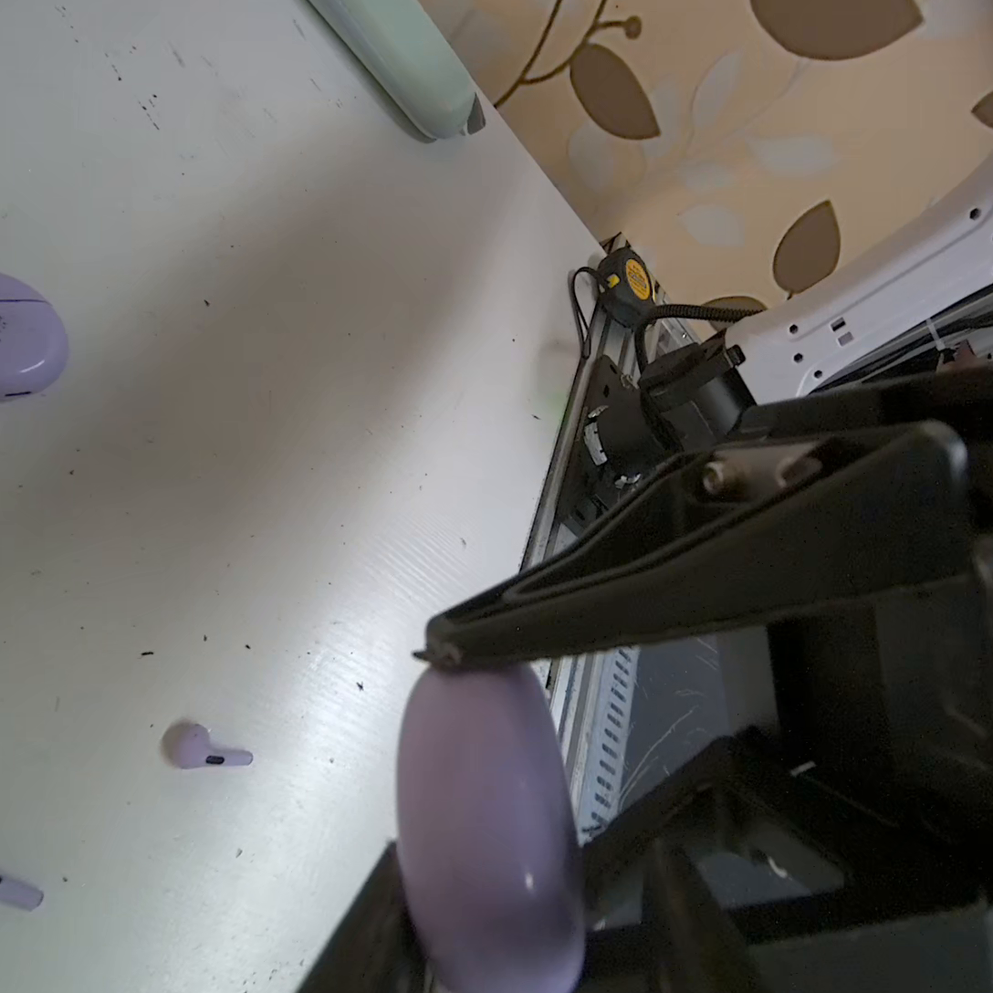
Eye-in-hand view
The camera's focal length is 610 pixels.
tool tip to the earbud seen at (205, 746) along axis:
13.7 centimetres.
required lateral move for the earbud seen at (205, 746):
Left.
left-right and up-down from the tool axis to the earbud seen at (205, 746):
Left 14.2 centimetres; down 11.0 centimetres.
